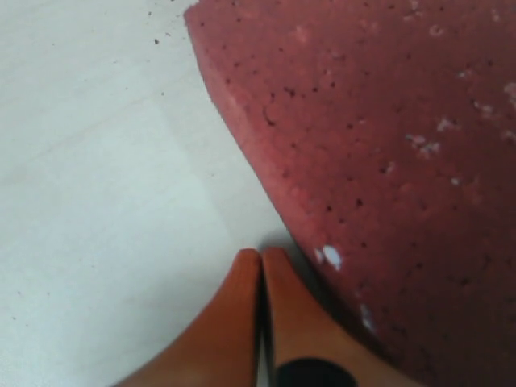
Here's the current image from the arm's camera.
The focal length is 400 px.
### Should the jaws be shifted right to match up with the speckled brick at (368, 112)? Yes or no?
yes

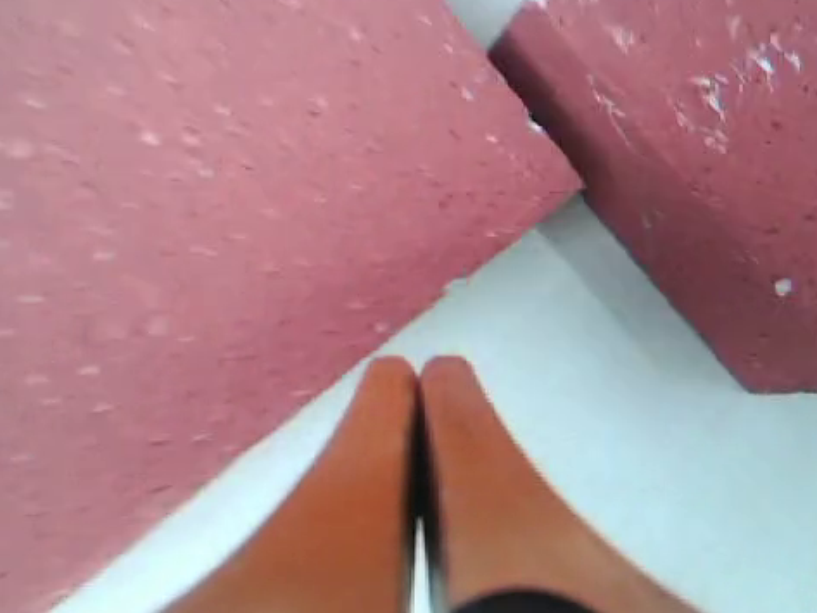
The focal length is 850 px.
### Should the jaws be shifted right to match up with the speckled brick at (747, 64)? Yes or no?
yes

